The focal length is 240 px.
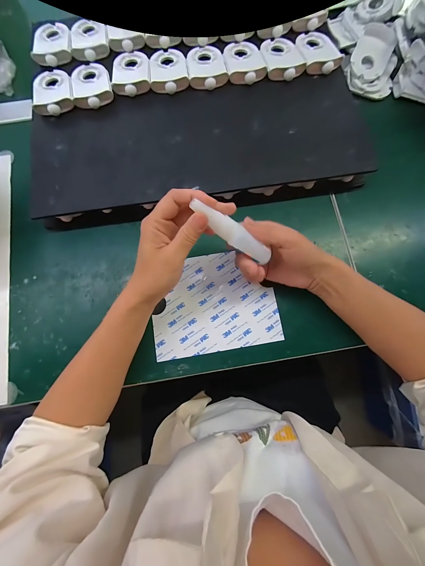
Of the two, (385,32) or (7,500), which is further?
(385,32)

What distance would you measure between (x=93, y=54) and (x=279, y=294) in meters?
0.48

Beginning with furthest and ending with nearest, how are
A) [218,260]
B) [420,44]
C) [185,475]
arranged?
[420,44]
[218,260]
[185,475]

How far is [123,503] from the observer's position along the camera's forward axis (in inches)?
8.13

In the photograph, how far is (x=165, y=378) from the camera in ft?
1.05

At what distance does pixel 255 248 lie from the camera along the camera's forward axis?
0.26m

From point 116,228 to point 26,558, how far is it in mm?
334

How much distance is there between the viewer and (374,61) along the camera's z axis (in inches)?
15.99

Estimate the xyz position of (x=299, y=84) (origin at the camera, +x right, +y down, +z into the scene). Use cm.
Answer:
(13.7, -31.2, 37.8)

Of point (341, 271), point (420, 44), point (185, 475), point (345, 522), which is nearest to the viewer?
point (345, 522)

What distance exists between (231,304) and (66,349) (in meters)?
0.23

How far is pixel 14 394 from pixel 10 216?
0.26 metres

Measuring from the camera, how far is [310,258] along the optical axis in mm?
271

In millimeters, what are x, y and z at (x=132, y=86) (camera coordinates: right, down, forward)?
(-121, -297, 365)

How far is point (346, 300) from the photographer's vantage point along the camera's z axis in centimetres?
29.6

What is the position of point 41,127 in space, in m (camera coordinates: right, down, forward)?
(-0.266, -0.243, 0.375)

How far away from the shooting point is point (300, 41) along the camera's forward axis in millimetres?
396

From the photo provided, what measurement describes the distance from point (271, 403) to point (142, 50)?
0.68 m

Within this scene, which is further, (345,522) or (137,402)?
(137,402)

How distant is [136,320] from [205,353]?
0.348 ft

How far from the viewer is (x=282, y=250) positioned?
0.27 metres

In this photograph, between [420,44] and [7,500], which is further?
[420,44]

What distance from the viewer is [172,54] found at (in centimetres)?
38.7
